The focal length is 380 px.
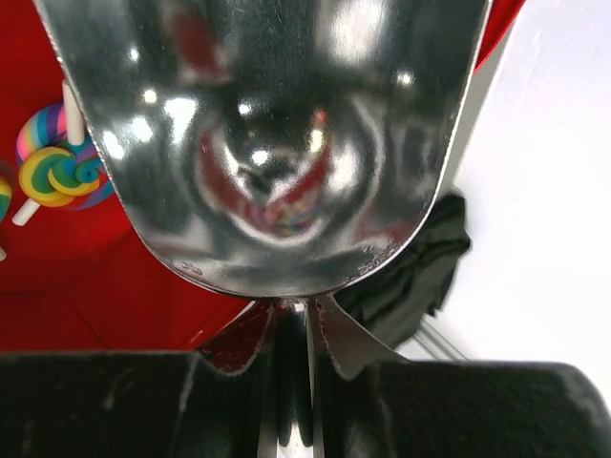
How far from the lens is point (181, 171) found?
71 mm

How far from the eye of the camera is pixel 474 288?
48.7cm

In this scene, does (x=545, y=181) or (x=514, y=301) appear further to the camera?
(x=514, y=301)

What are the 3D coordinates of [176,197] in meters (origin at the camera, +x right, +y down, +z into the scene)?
(-0.025, -0.007, 0.073)

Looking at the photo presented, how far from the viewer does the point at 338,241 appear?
0.08 m

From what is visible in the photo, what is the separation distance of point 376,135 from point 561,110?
28.1 cm

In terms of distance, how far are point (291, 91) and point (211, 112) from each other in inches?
0.58

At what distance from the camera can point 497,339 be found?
1.663ft

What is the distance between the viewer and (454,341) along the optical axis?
60.4 centimetres

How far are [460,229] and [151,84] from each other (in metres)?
0.40

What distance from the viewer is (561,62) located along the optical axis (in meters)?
0.26

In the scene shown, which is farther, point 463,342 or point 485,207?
point 463,342

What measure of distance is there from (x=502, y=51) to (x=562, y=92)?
0.05 m

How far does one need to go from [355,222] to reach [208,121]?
0.04m

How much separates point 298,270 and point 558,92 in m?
0.29

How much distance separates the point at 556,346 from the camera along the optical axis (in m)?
0.42

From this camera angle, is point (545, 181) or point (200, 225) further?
point (545, 181)

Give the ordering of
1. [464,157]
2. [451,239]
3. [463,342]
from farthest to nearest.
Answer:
[463,342] > [451,239] > [464,157]

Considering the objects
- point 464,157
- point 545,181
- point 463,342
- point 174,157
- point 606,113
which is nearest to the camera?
point 174,157

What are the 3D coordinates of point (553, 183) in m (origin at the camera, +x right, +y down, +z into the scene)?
(0.211, -0.041, 0.314)

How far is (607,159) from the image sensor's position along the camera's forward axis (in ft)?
0.89

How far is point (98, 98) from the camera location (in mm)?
63

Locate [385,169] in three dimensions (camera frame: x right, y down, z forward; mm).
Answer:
(16, -13, 75)
